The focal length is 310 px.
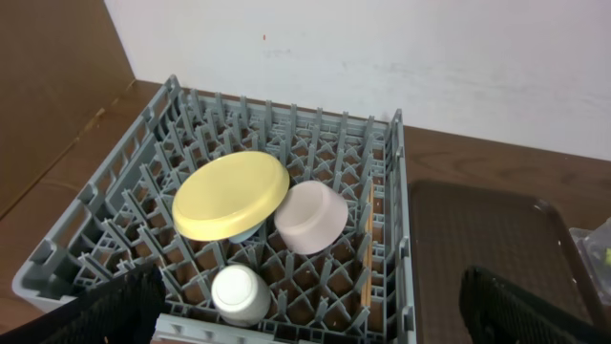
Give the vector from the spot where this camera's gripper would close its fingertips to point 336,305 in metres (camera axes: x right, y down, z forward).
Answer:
(0.044, 0.164, 0.366)

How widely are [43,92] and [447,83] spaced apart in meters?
0.79

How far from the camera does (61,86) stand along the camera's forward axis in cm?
60.1

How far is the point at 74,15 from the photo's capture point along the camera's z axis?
603 mm

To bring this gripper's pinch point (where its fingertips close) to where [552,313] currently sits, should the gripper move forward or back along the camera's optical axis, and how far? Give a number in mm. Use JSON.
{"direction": "back", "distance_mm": 32}

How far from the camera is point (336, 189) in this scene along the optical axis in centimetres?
57.8

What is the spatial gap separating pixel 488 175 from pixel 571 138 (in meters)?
0.22

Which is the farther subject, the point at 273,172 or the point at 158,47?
the point at 158,47

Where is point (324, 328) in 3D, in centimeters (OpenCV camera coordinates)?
(2.3, 22.2, 44.0)

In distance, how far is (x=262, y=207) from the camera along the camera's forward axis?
41.3 cm

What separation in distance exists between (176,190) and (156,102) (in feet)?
0.59

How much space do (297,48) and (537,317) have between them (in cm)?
66.5

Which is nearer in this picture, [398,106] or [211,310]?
[211,310]

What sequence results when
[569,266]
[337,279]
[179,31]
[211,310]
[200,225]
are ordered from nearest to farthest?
[200,225]
[211,310]
[337,279]
[569,266]
[179,31]

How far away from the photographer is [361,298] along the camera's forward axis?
460 millimetres

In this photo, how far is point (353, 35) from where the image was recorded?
2.025 ft

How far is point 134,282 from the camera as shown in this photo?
0.283 feet

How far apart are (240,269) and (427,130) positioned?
561mm

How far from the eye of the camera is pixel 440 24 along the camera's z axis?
0.57m

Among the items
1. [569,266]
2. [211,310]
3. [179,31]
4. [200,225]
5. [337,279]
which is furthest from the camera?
[179,31]

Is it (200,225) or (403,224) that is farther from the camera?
(403,224)

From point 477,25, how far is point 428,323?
523 mm

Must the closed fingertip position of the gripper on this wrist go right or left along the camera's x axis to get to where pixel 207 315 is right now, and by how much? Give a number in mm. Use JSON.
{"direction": "left", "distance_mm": 144}

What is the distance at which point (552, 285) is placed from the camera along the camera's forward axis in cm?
51.5

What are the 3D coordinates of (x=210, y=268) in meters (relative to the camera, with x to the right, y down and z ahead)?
(-0.154, 0.153, 0.490)

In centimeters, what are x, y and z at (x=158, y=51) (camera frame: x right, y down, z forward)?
(-34.9, -28.4, 72.2)

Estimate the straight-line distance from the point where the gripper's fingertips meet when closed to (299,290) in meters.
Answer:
0.40
